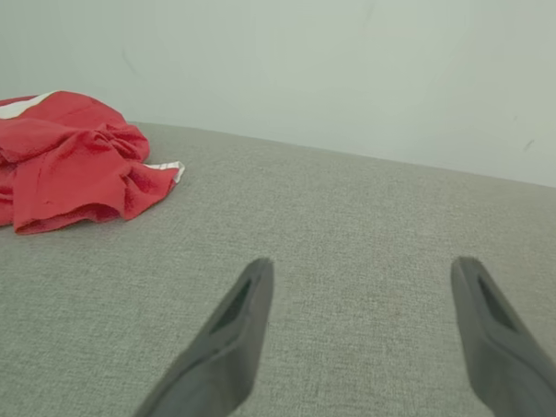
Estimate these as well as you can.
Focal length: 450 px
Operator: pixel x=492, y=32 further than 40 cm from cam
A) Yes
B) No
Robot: A
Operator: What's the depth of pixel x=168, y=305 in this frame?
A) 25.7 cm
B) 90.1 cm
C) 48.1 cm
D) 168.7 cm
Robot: A
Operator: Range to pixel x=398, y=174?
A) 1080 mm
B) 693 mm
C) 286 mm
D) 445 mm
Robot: D
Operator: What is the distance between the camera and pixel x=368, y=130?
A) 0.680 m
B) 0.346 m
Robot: A
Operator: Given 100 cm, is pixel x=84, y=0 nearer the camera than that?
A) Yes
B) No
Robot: A
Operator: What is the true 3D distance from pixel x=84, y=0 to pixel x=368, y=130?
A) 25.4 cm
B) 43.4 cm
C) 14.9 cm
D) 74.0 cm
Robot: B
